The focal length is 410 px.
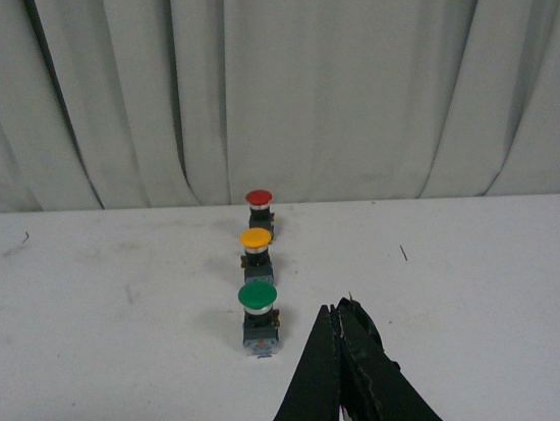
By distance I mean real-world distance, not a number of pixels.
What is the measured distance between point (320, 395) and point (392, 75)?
579mm

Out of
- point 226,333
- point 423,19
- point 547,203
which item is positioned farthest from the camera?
point 547,203

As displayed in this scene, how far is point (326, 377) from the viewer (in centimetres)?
7.3

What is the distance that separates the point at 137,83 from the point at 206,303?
32.6 cm

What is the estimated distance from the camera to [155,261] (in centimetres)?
58.0

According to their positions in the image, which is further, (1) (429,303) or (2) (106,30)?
(2) (106,30)

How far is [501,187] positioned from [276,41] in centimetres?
45.4

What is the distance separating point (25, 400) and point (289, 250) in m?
0.354

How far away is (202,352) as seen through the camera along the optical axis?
16.93 inches

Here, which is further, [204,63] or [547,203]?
[547,203]

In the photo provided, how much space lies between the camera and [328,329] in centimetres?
8.7

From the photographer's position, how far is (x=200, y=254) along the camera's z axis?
590 mm

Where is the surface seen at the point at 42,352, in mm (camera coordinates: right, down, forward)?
(-261, 155, 440)

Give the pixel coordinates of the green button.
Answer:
[261,317]

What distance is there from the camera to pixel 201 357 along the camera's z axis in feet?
1.389

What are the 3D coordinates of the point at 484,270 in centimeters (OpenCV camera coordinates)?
(27.3, 8.0, 53.3)

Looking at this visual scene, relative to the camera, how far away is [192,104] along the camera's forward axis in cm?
60.2

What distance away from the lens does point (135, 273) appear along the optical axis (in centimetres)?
55.5
